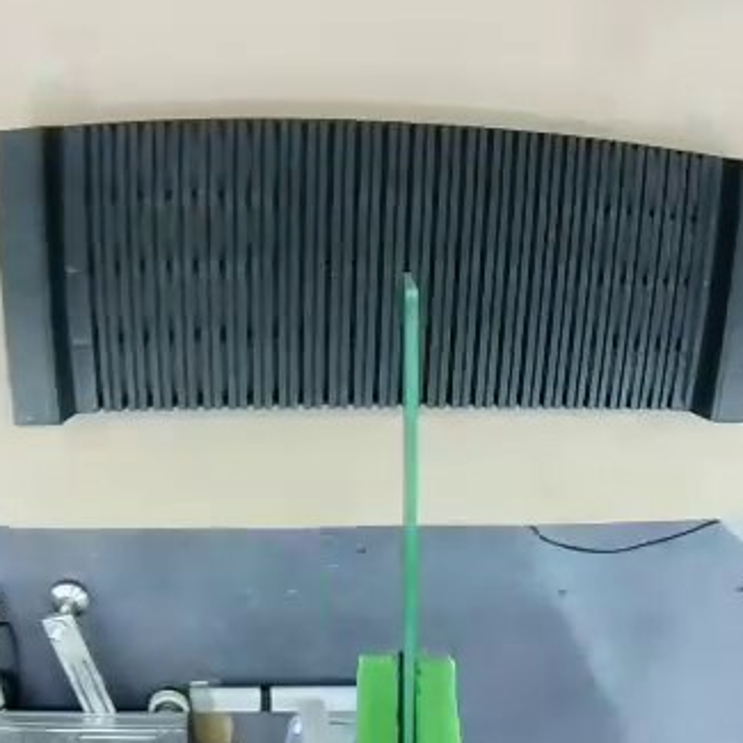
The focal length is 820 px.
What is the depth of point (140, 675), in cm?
163.5
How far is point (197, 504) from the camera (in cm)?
54.7
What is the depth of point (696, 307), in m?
0.518
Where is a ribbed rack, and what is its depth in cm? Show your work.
Pixel: (236, 257)
Opposite edges: (386, 121), (387, 407)
Apparent span = sqrt((387 - 386)^2 + (407 - 121)^2) = 286 px
Real span ≈ 17.8 cm
Depth = focal length * real span / apparent span = 820 * 17.8 / 286 = 51.0 cm
